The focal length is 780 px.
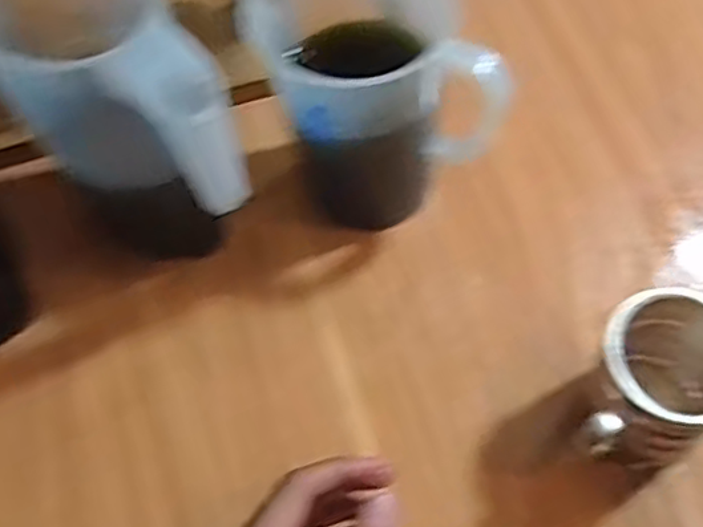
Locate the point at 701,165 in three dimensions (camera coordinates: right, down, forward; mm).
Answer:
(258, -73, 561)

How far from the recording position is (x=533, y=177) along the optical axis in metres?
0.562

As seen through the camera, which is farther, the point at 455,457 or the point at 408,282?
the point at 408,282

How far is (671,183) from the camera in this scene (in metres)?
0.558

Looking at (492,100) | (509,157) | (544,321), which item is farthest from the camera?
(509,157)

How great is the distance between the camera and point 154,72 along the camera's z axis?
0.366 metres

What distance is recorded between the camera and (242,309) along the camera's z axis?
20.90 inches

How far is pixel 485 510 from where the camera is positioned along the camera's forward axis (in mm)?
453

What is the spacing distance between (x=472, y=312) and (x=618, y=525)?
0.154 m

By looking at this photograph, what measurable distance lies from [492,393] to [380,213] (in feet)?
0.479

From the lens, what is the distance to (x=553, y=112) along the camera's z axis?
1.935 ft

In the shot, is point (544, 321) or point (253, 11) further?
point (544, 321)

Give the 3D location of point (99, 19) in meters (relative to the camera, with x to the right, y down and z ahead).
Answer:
(-0.145, -0.141, 0.447)

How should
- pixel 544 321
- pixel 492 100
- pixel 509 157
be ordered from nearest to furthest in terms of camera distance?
pixel 492 100, pixel 544 321, pixel 509 157

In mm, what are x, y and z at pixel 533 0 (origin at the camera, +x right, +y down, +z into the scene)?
(157, -226, 654)

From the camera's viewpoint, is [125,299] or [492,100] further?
[125,299]

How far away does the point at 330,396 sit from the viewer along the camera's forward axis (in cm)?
49.6

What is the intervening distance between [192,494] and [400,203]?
23.3 cm

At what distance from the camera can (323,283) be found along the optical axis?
20.93 inches

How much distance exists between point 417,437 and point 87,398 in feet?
0.708

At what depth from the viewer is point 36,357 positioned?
1.741 ft

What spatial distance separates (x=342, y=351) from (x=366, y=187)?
114 millimetres

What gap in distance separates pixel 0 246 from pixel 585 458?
16.09 inches
